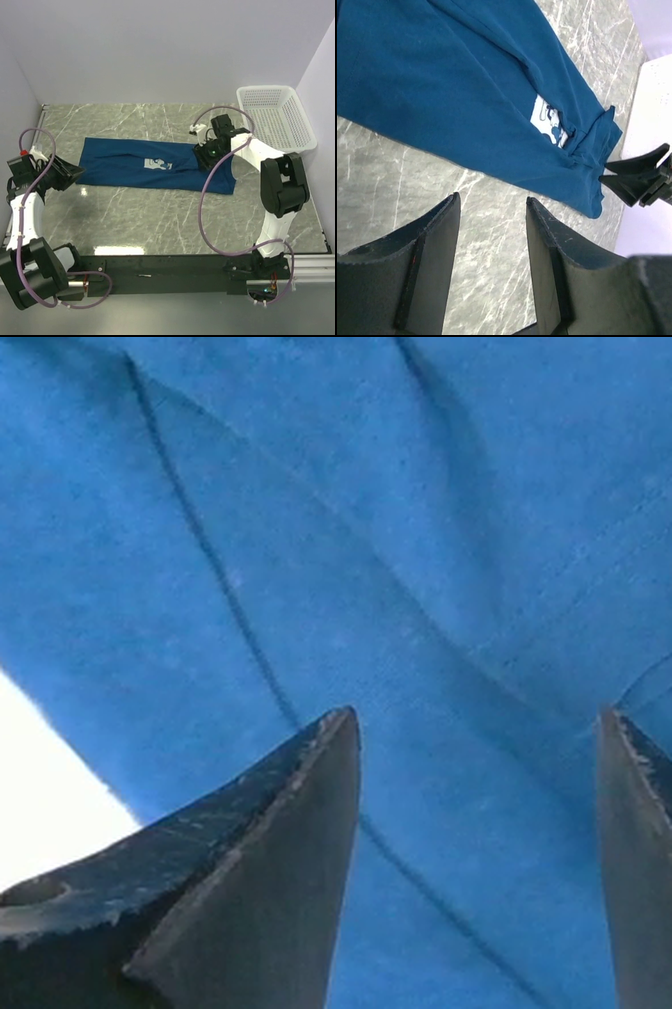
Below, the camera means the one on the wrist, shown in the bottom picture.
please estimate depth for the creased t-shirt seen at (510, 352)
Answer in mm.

Roughly 153 millimeters.

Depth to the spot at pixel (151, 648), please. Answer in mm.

Roughly 197 millimeters.

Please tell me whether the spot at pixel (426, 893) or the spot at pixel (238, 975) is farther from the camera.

The spot at pixel (426, 893).

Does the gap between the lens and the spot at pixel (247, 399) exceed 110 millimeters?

Yep.

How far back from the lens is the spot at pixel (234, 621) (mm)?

Roughly 191 millimeters.

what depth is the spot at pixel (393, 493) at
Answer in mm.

Roughly 171 millimeters.

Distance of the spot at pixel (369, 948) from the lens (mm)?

Roughly 200 millimeters.

